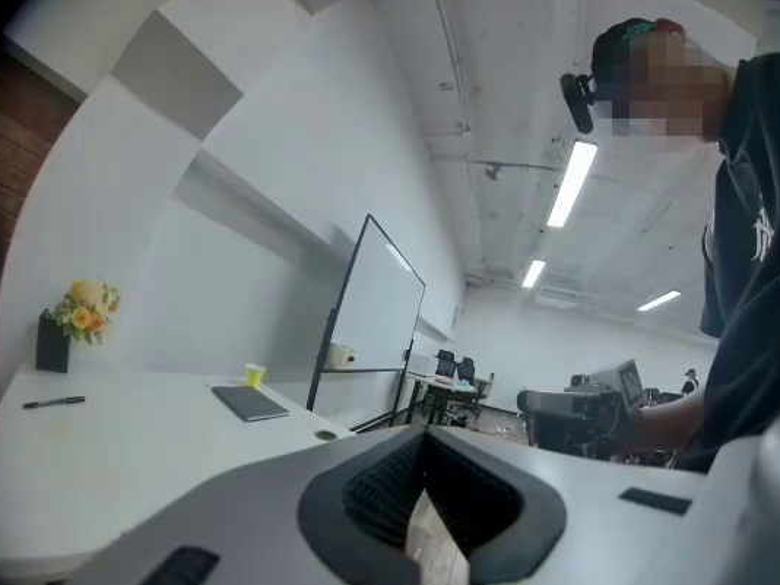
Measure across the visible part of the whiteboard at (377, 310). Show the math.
True size: about 87.4 cm
Edge pixels: (362, 369), (395, 246)
Size in pixels = sqrt((395 - 362)^2 + (369 - 246)^2) = 127 px
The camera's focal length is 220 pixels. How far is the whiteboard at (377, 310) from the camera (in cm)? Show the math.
Distance = focal length * true size / size in pixels = 220 * 87.4 / 127 = 151.4 cm
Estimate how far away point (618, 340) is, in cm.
441.1
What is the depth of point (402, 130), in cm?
150.4
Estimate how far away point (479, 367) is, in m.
5.015
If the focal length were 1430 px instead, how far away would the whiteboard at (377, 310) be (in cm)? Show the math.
Distance = focal length * true size / size in pixels = 1430 * 87.4 / 127 = 984.1 cm
